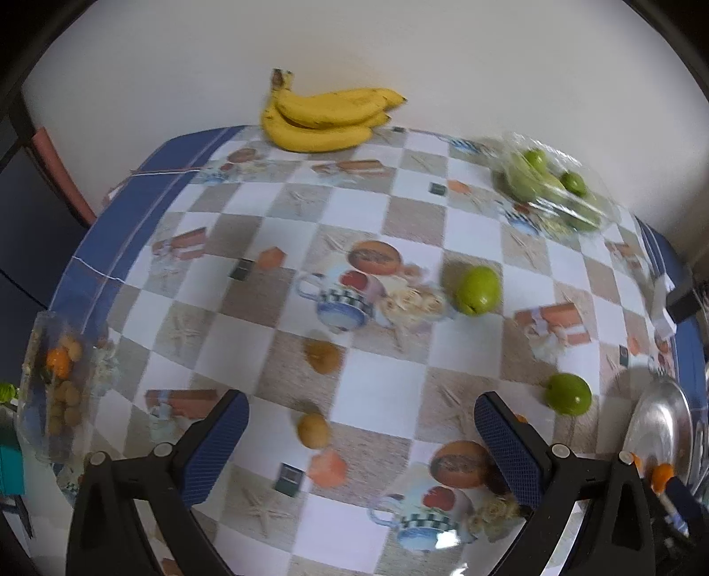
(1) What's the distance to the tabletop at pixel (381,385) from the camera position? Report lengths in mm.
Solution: Looks like 210 mm.
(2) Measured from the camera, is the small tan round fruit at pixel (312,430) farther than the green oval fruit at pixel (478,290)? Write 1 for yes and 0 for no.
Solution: 0
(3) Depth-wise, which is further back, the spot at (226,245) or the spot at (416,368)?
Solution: The spot at (226,245) is deeper.
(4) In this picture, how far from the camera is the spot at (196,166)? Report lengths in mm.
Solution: About 359 mm.
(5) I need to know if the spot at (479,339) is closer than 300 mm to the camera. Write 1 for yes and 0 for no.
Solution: 1
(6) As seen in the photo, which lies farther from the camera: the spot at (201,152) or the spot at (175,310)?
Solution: I'd go with the spot at (201,152).
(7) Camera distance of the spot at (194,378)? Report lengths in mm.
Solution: About 212 mm.
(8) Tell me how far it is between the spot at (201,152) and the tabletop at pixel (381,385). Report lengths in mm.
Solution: About 504 mm.
